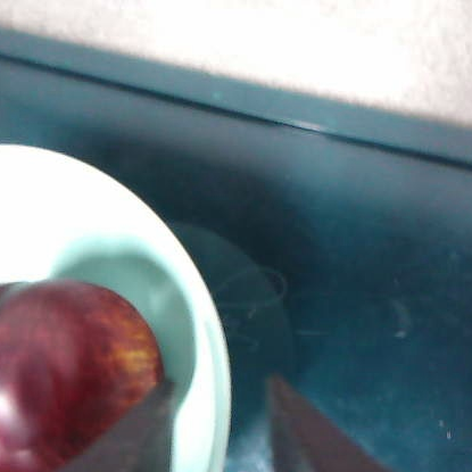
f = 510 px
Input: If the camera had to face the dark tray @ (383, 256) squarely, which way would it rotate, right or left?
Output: right
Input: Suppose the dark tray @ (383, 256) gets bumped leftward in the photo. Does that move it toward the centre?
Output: yes
